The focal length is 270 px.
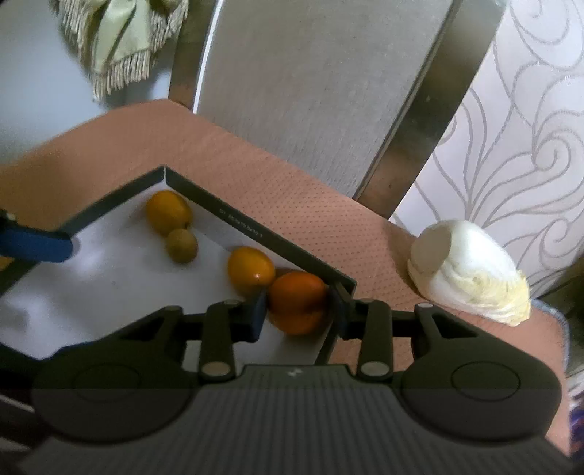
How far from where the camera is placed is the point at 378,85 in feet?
0.91

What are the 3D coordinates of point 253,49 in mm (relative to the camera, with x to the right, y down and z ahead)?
(-55, -229, 298)

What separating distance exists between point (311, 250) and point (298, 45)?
24.4 cm

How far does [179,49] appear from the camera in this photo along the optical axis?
1.045ft

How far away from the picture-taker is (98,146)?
243 mm

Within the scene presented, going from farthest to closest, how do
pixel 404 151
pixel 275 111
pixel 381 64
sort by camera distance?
pixel 275 111 > pixel 404 151 > pixel 381 64

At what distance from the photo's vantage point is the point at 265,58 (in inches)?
11.87

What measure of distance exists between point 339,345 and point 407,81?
280mm

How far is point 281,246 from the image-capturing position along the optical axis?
0.19 meters

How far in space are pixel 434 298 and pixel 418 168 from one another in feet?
0.53

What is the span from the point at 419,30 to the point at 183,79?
335 mm

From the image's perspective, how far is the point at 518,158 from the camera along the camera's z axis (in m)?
0.29

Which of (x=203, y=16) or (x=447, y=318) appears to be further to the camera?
(x=203, y=16)

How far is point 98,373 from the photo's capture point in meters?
0.04

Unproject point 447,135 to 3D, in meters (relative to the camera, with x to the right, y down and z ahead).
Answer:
(0.214, -0.126, 0.324)

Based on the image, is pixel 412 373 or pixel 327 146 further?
pixel 327 146

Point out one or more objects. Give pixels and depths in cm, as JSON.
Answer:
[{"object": "cabbage", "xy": [471, 270], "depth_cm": 19.7}, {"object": "orange", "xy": [298, 301], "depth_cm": 13.3}]

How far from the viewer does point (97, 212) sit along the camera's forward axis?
0.486 ft
